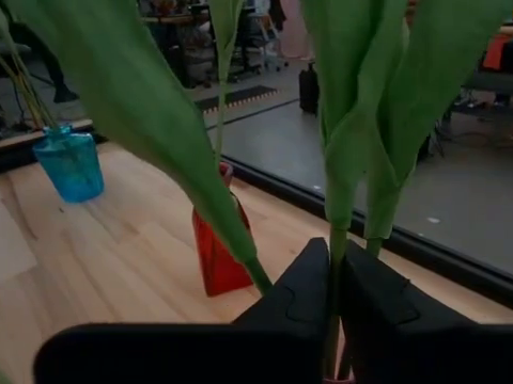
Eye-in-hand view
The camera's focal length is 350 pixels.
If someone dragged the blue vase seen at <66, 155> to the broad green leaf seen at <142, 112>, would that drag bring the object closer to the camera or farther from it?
closer
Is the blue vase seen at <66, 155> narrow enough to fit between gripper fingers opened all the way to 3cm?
no
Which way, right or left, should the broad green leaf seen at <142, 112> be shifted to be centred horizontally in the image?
right
